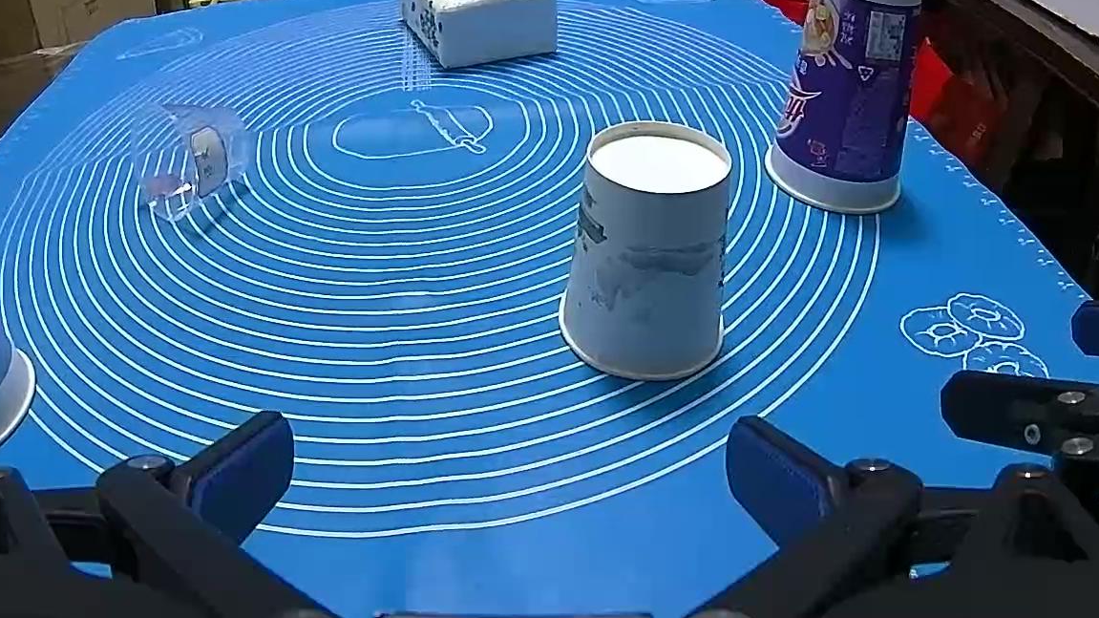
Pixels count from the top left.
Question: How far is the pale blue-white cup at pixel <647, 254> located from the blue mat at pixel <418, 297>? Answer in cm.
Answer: 11

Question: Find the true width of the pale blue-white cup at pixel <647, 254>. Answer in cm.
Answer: 5

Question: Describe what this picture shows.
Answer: Black gripper fingers are in front of a mat printed with rings, on which there are upside-down cups, a clear plastic wrapper and a white block-like object.

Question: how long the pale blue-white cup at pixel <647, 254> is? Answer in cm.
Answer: 10

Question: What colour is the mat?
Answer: Blue with white lines

